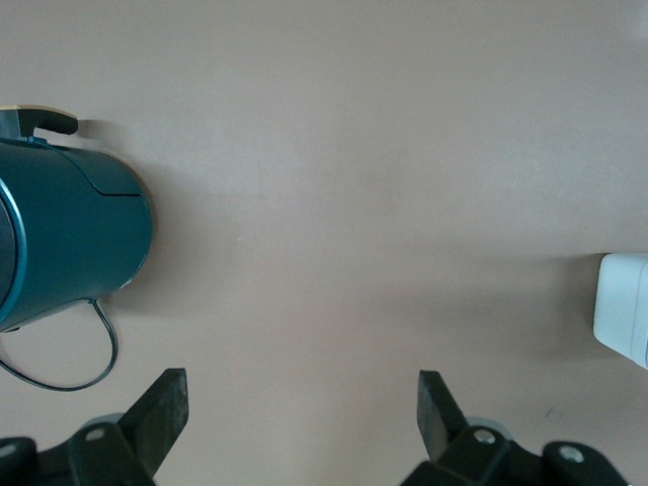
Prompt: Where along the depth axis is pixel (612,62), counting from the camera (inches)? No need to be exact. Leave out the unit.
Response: 22

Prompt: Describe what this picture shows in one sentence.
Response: A teal cylindrical container with a dark wire loop lies at the left of a plain pale surface, a white rounded object is partly visible at the right edge, and two black gripper fingers reach in from the bottom.

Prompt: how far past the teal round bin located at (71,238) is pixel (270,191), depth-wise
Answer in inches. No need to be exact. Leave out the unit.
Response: 7

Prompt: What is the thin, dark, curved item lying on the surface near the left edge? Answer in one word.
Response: Handle

